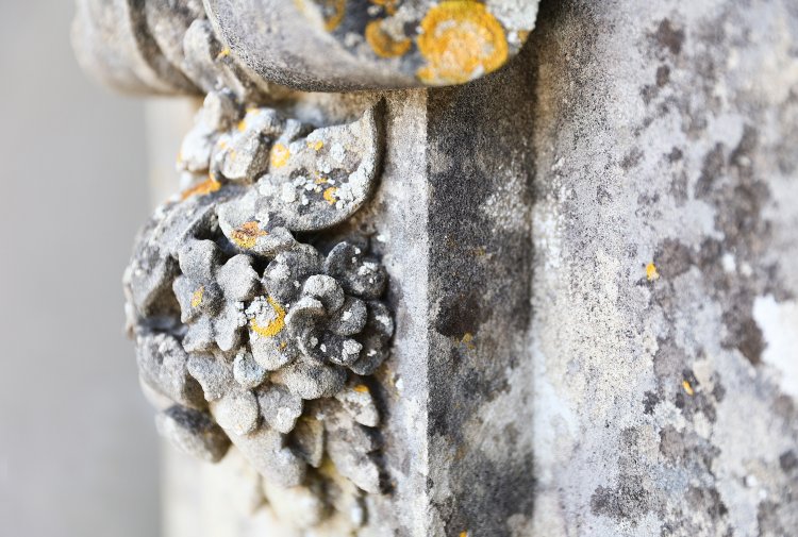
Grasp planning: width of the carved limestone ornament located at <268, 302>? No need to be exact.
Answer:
0.14 meters.
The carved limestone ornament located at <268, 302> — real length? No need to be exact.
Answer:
0.24 meters.
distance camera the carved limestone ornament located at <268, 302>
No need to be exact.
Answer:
0.56 meters.
